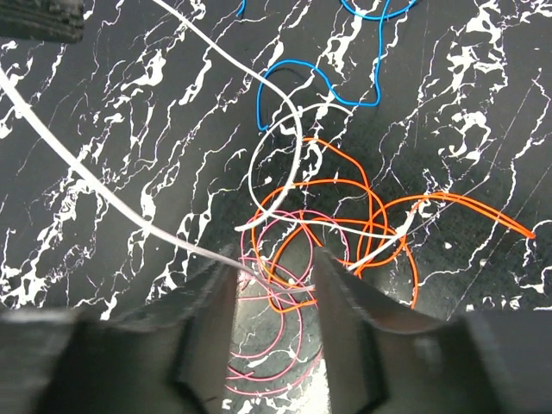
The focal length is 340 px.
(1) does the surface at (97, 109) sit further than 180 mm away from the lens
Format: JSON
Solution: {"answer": true}
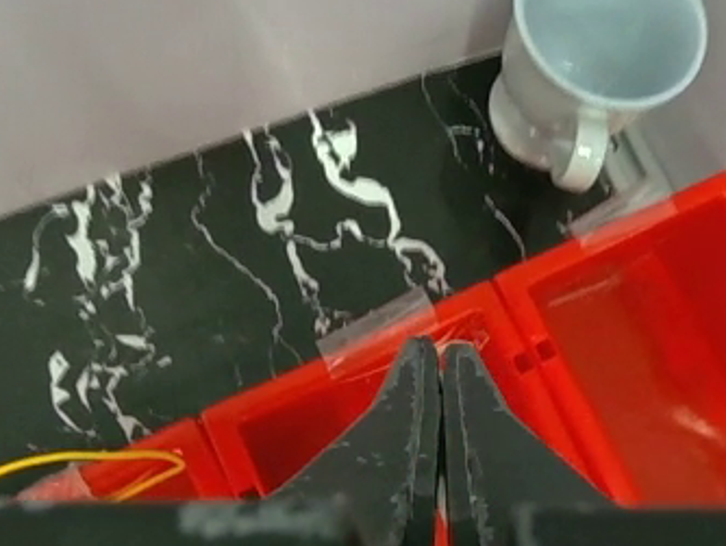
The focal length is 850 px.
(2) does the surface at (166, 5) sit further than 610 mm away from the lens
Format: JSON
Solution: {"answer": false}
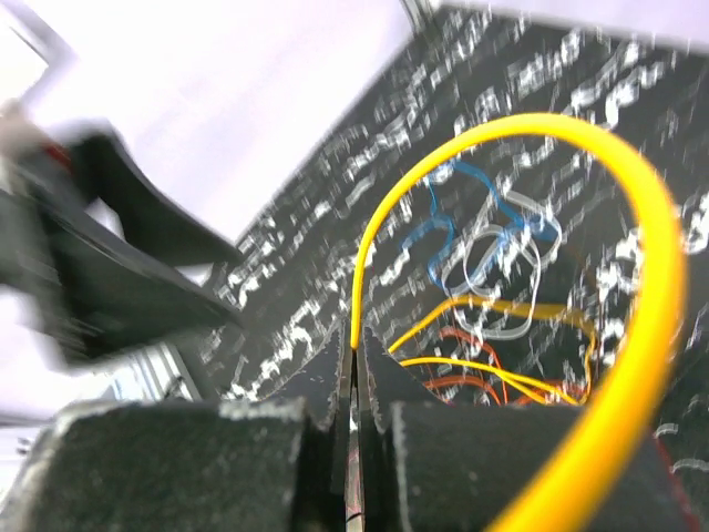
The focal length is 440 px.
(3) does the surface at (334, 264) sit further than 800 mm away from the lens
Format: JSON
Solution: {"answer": false}
